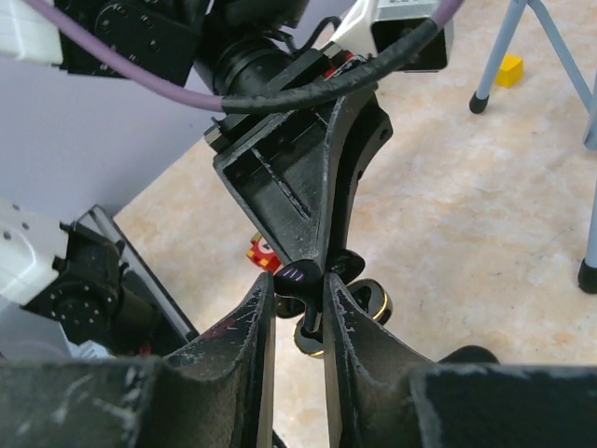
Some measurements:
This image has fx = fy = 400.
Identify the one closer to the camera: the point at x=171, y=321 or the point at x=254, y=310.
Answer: the point at x=254, y=310
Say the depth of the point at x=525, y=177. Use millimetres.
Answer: 395 millimetres
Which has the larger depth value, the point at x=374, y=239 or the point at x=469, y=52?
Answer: the point at x=469, y=52
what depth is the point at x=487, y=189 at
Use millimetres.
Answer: 406 millimetres
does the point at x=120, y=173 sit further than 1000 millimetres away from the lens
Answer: no
